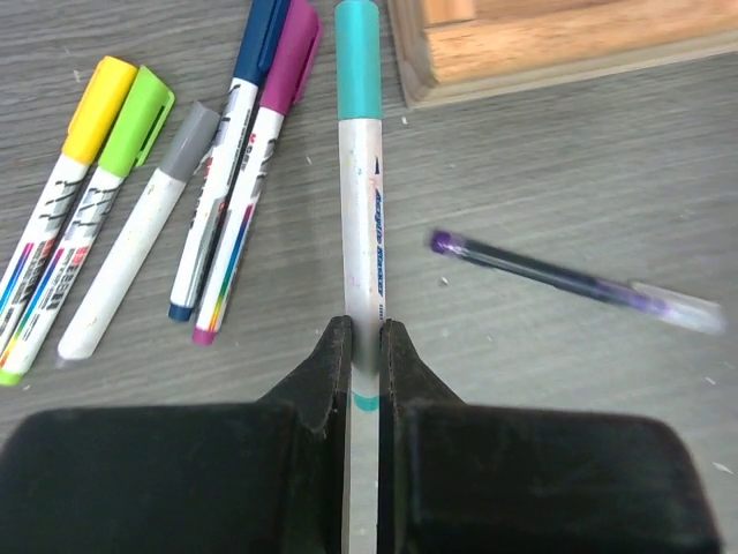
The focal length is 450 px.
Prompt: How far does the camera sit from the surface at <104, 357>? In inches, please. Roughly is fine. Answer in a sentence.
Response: The distance between the lens and the surface at <104, 357> is 8 in.

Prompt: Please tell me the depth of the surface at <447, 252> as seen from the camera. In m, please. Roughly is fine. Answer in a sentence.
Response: From where the picture was taken, the surface at <447, 252> is about 0.19 m away.

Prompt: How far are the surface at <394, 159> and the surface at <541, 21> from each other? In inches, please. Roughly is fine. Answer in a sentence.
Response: The real-world distance between the surface at <394, 159> and the surface at <541, 21> is approximately 3 in.

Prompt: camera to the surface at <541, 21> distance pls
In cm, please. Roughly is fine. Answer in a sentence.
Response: Along the camera's viewing axis, the surface at <541, 21> is 14 cm out.

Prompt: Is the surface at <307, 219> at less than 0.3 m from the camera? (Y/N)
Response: Y

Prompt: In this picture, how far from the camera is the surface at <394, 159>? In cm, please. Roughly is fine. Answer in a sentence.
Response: Relative to the camera, the surface at <394, 159> sits at a depth of 19 cm.

